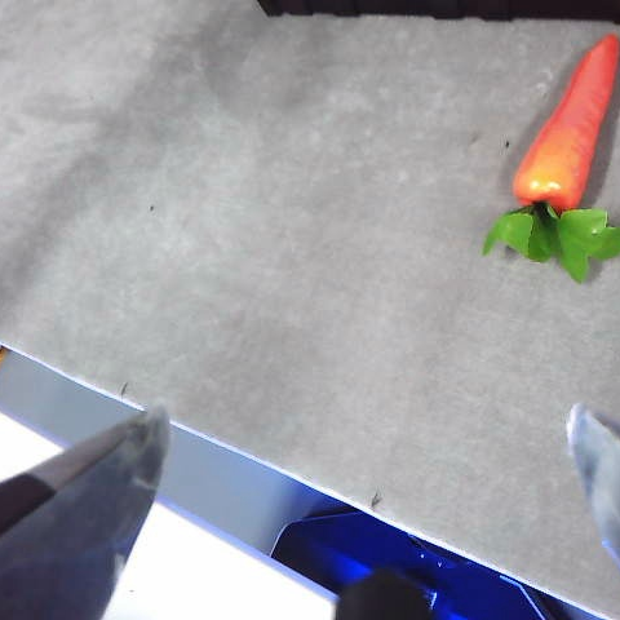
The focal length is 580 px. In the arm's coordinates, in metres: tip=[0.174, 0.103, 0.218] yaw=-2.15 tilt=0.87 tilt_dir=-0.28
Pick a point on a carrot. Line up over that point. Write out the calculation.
Carrot: pixel (549, 226)
Going straight down, the gripper lands at: (499, 518)
Error right in the image ≈ 0.047 m
Error up in the image ≈ 0.156 m
Image right, in the arm's axes = (cos(yaw), sin(yaw)) = (cos(-2.15), sin(-2.15)) = (-0.547, -0.837)
Image up, in the arm's axes = (-sin(yaw), cos(yaw)) = (0.837, -0.547)
Move = error right × image right + error up × image up = 0.047 × (-0.547, -0.837) + 0.156 × (0.837, -0.547) = (0.105, -0.125) m
New position = tip + move = (0.174, 0.103) + (0.105, -0.125) = (0.279, -0.022) m
Length of the move = √(0.105² + (-0.125)²) = 0.163 m
Already lined up (within 0.02 m)? 0.163 ≥ 0.02, so no
